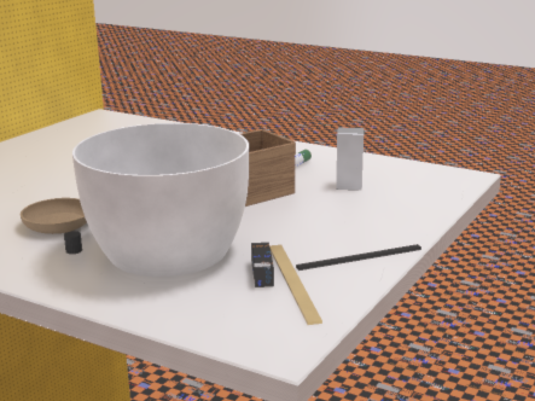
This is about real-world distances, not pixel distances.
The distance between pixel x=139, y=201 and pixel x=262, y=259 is 15 centimetres.
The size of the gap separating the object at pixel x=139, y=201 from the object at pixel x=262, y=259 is 2 centimetres.
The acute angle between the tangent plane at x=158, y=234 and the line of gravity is 11°.
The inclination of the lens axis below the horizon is 21°.
